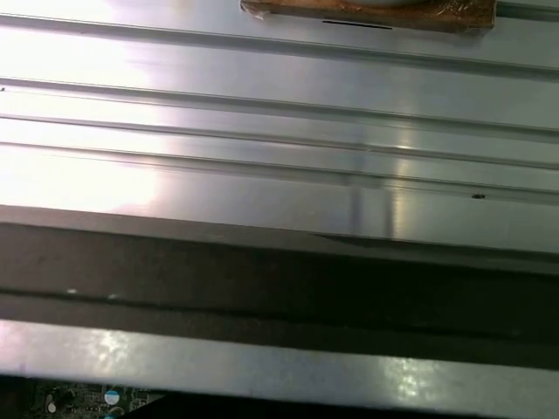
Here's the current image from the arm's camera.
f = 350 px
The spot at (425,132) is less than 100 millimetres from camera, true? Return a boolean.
False

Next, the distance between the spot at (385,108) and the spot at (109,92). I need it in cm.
18 centimetres

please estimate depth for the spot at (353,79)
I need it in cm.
22 centimetres

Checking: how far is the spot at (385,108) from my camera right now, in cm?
22 centimetres

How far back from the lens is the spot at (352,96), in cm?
22 centimetres

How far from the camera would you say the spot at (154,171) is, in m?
0.22 metres

